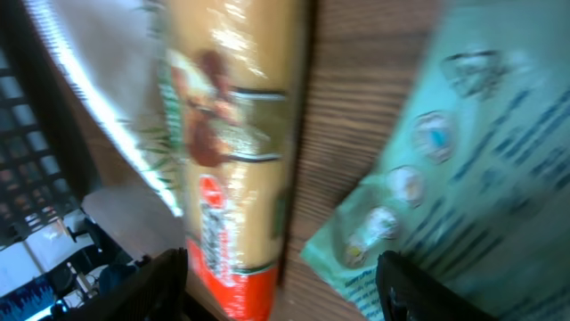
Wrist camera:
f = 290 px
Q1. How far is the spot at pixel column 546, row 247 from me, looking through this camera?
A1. 8.5 cm

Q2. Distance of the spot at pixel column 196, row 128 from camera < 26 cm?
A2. Yes

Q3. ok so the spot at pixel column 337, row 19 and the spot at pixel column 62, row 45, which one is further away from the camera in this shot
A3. The spot at pixel column 62, row 45

